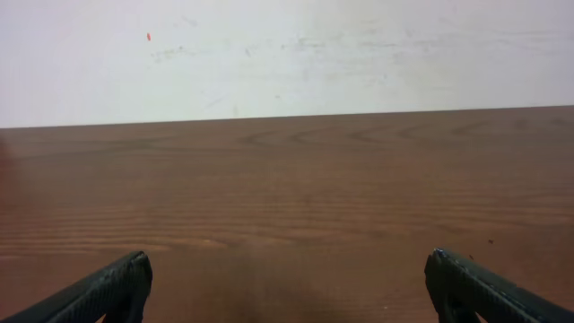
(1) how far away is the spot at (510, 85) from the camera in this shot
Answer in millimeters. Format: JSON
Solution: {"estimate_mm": 612}
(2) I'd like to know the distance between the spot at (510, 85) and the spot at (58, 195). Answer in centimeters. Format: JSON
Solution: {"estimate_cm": 84.8}
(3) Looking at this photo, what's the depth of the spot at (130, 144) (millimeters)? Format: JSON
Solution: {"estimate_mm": 534}
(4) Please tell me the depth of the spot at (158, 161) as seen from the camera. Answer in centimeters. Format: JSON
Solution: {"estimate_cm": 47.8}
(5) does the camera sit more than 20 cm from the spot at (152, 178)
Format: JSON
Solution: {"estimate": true}
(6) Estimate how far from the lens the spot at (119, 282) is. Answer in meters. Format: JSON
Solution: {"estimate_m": 0.078}
